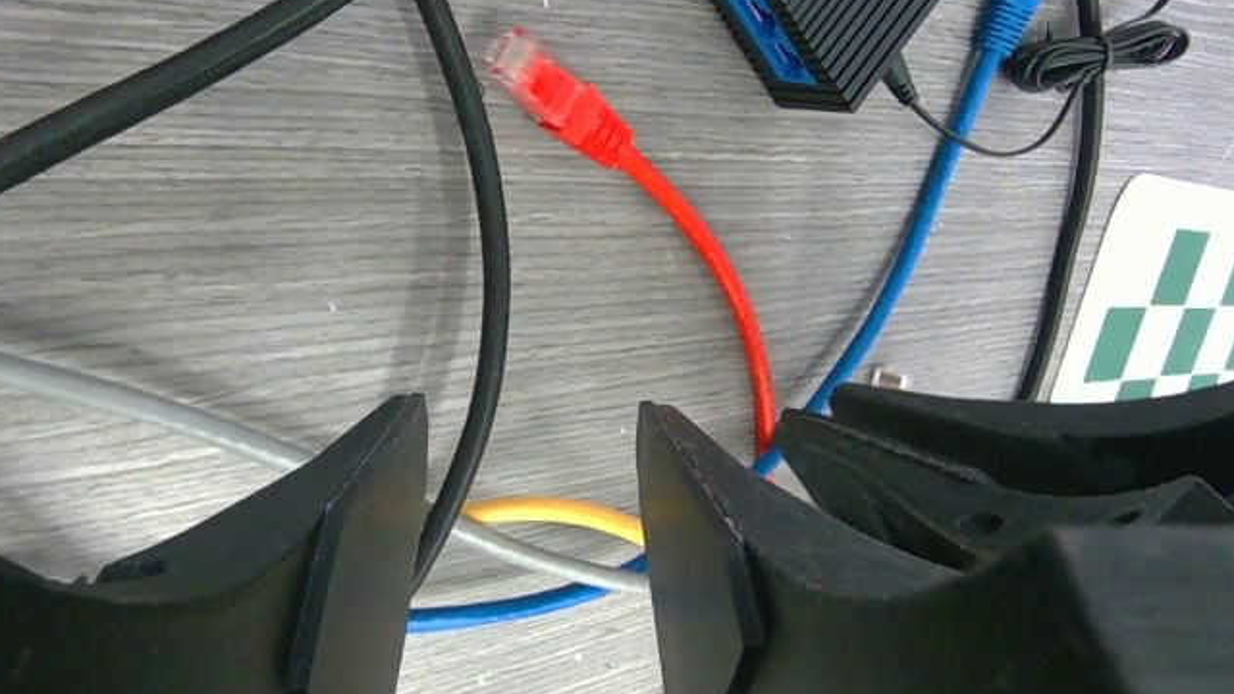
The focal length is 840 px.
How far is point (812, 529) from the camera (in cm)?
8.7
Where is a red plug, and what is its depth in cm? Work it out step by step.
Location: (569, 106)
Edges: (494, 44), (629, 159)
Apparent size = √((629 - 494)² + (159 - 44)²) = 177 px
Real size ≈ 4.2 cm
Distance from the camera = focal length · real size / apparent size = 840 · 4.2 / 177 = 19.9 cm
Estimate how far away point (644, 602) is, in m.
0.273
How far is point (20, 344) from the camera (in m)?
0.160
